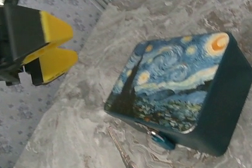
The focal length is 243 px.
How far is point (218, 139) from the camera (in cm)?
26.7
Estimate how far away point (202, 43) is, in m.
0.29
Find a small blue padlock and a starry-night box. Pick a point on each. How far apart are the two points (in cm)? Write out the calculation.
Small blue padlock: pixel (162, 140), depth: about 32.4 cm
Starry-night box: pixel (178, 81), depth: about 28.6 cm
Difference in the image plane: about 7.9 cm
Depth difference = 32.4 - 28.6 = 3.8 cm
Straight-line distance = sqrt(difference in the image plane^2 + depth difference^2) = sqrt(7.9^2 + 3.8^2) = 8.8 cm
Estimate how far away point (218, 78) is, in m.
0.25
